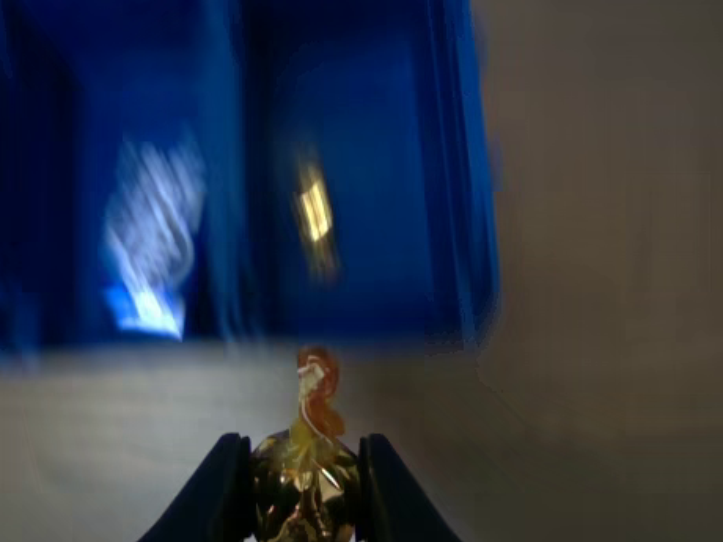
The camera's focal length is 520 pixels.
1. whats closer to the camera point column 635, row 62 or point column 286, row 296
point column 286, row 296
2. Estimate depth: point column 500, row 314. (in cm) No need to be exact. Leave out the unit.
26
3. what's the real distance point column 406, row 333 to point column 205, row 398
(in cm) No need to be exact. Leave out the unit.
10
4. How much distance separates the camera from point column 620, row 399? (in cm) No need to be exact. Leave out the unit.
26
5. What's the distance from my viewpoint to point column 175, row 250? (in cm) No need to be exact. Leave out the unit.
21
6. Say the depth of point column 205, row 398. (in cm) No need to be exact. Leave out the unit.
25
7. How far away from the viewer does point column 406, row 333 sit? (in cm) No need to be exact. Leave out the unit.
25
